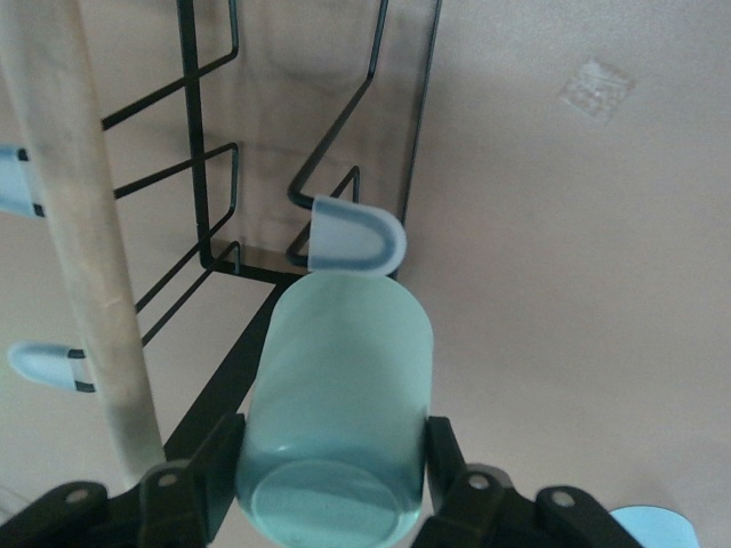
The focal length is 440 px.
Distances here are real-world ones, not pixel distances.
Point (504, 345) and point (46, 451): distance?

Approx. 19.6 inches

Which is further off, point (187, 338) or point (504, 345)?

Point (187, 338)

Point (530, 247) is less than 20 inches from camera, true?

Yes

Point (110, 207) — depth?

Approx. 3.8 inches

